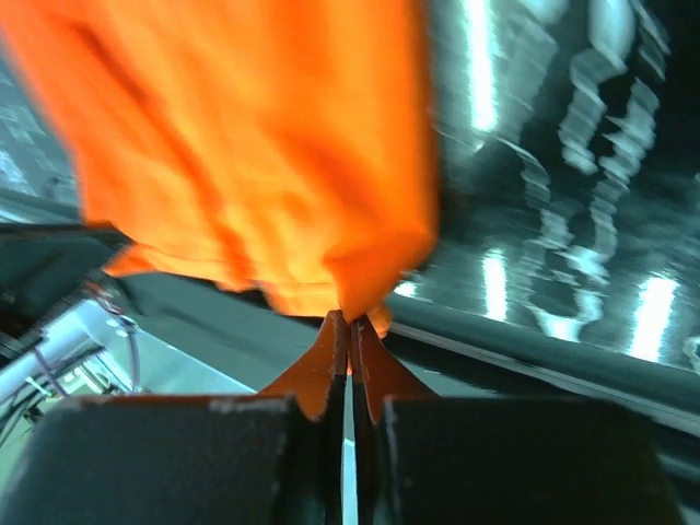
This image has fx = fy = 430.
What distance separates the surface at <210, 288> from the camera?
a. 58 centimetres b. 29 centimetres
b.

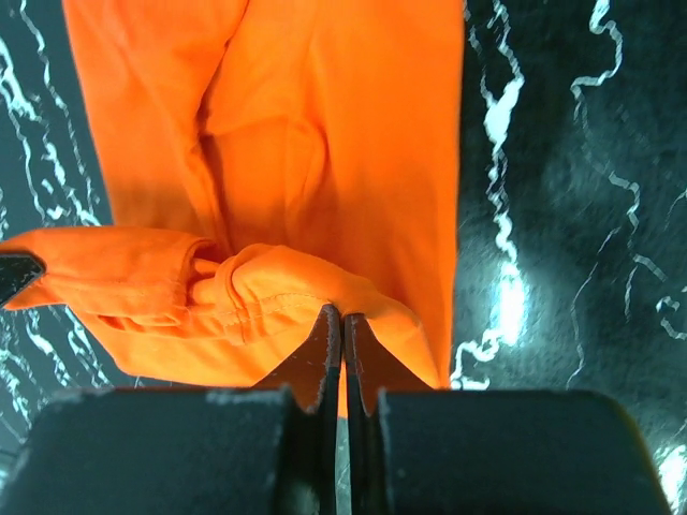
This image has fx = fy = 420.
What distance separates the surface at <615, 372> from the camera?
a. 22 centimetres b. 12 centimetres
a.

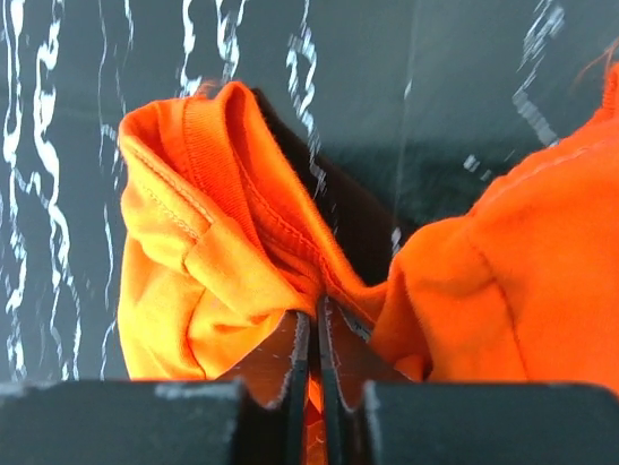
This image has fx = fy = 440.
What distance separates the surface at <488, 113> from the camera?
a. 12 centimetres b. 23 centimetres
a.

